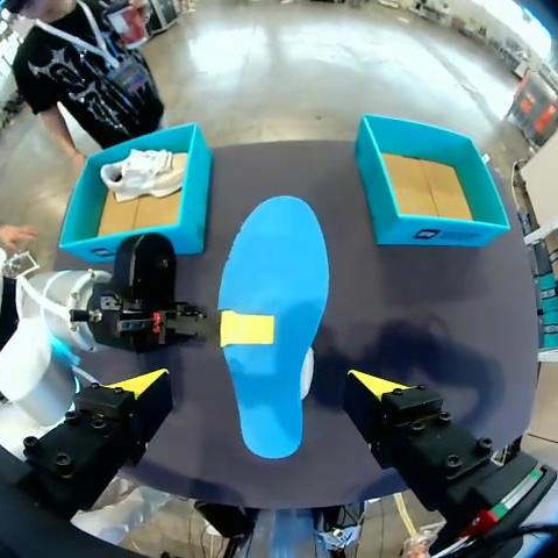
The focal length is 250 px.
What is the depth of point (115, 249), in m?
0.510
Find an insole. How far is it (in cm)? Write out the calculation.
Position in the image: (272, 269)
Edges: (221, 316), (315, 334)
Size in pixels = sqrt((315 - 221)^2 + (334 - 316)^2) = 96 px
True size: about 7.4 cm
Distance from the camera = focal length * true size / size in pixels = 250 * 7.4 / 96 = 19.3 cm
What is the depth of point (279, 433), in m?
0.200
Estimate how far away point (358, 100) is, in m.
1.604
